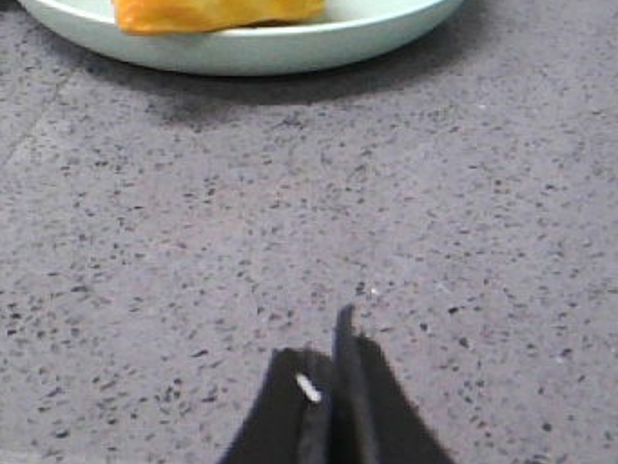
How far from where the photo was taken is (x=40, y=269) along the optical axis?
0.231m

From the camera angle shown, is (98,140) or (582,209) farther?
(98,140)

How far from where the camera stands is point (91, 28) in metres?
0.297

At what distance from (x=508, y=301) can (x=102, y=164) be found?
129mm

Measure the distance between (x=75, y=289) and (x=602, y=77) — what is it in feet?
0.678

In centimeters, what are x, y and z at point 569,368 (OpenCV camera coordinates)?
(5.9, 3.1, 20.5)

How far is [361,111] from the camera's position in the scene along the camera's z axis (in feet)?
0.987

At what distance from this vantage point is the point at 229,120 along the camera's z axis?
0.969 ft

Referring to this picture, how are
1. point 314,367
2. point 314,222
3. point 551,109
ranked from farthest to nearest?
1. point 551,109
2. point 314,222
3. point 314,367

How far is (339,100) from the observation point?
1.010 ft

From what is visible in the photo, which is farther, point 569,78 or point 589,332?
point 569,78

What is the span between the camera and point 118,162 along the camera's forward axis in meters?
0.273

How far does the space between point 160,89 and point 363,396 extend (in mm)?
233

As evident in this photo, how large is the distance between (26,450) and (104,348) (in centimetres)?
3.1

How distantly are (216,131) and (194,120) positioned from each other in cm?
1.0

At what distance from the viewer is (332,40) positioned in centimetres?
29.2

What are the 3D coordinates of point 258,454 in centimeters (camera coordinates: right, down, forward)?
(-0.5, 2.1, 8.8)

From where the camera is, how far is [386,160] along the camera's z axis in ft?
0.906

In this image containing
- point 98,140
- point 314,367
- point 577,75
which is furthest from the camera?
point 577,75

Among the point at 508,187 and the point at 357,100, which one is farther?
the point at 357,100

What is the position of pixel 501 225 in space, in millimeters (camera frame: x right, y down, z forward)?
(53, -2, 249)

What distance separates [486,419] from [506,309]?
37 mm

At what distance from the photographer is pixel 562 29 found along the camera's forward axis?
1.183 feet
